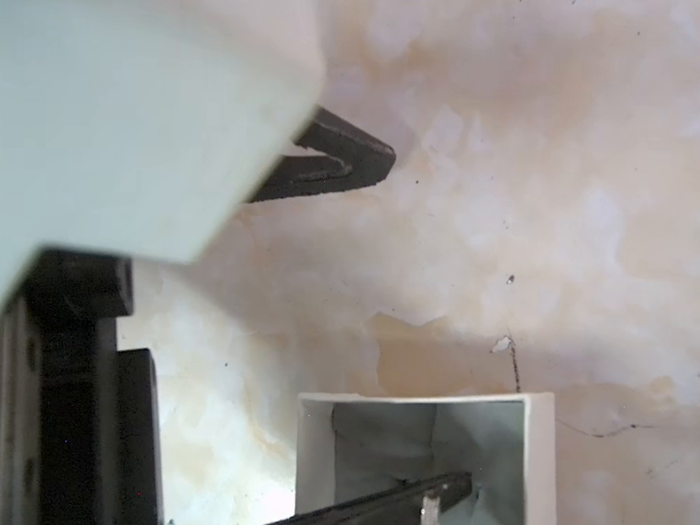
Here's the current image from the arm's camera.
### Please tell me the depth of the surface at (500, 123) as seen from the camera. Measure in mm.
It's roughly 171 millimetres from the lens.

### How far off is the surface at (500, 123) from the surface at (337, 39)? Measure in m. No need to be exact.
It's about 0.08 metres.

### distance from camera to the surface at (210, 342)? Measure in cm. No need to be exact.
I'd estimate 20 centimetres.

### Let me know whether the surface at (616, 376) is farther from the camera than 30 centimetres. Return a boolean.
False

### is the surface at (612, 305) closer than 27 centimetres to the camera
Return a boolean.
True

